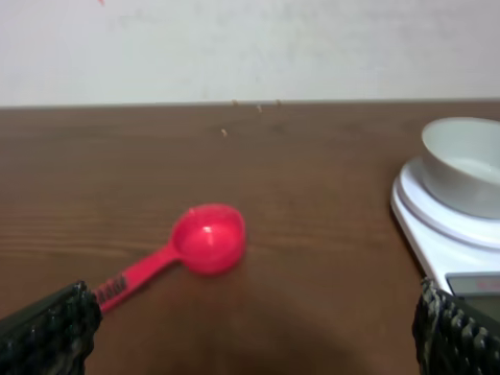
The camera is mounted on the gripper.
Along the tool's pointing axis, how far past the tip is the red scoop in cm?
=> The approach-axis offset between the TCP and the red scoop is 19.3 centimetres.
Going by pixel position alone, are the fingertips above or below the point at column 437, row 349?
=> In the picture, the fingertips are above the point at column 437, row 349.
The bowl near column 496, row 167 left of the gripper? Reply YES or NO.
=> NO.
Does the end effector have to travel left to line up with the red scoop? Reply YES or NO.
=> YES.
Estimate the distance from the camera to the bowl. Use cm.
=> From the viewpoint of this photo, the bowl is 34.5 centimetres away.
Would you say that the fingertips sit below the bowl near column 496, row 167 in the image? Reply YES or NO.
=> YES.
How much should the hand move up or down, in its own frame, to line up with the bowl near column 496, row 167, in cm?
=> The up/down offset of the bowl near column 496, row 167 from the tool axis, in the gripper's frame, is 6.2 centimetres down.
